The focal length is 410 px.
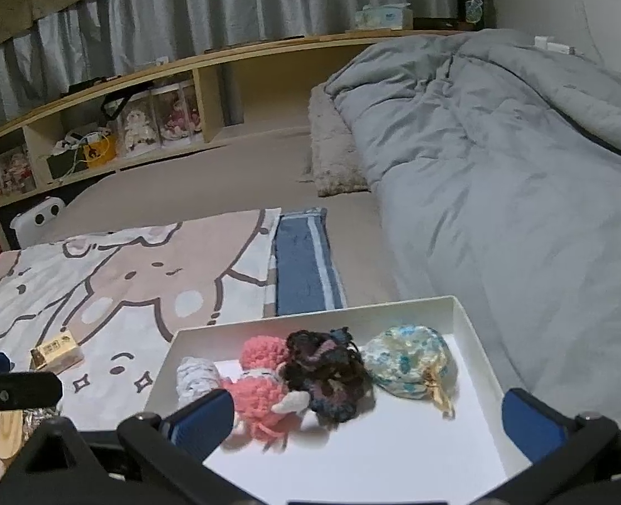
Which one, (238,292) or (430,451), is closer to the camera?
(430,451)

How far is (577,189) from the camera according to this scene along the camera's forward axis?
397 millimetres

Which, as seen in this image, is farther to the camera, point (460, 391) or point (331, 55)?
point (331, 55)

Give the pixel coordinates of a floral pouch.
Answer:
(409, 360)

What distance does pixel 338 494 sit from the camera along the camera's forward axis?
294mm

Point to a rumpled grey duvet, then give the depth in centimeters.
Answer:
(558, 193), 40.0 centimeters

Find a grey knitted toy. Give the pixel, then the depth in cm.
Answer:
(195, 375), 39.1 cm

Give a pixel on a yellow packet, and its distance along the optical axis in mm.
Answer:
[55,351], 486 mm

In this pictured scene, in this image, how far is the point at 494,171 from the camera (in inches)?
19.70

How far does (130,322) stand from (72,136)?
121.2cm

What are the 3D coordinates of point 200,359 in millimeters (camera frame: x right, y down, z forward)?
(-120, 111, 422)

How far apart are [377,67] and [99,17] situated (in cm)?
126.7

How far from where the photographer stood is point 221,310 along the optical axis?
1.801 ft

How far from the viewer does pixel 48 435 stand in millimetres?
72

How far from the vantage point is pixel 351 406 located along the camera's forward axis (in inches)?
14.21

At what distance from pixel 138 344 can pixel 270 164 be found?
700 mm

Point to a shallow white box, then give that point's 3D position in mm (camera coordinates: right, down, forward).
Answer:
[469, 326], at (154, 71, 378)

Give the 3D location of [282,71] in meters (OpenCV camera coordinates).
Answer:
(-0.117, -0.653, 1.404)

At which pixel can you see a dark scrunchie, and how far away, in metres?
(332, 370), 0.359 metres

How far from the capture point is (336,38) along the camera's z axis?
111.6cm

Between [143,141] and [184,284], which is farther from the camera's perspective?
[143,141]

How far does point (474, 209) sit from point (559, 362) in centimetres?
25.4

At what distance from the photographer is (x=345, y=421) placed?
35.8 centimetres
